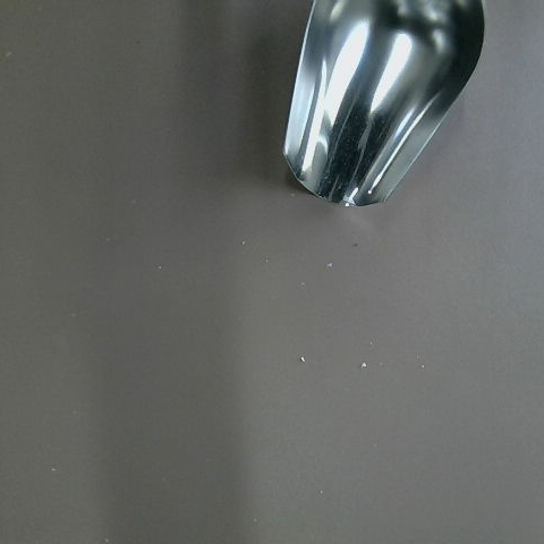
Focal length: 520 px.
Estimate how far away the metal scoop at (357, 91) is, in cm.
30.1
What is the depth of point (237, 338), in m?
0.33
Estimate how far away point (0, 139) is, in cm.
32.1
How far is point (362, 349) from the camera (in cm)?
33.8
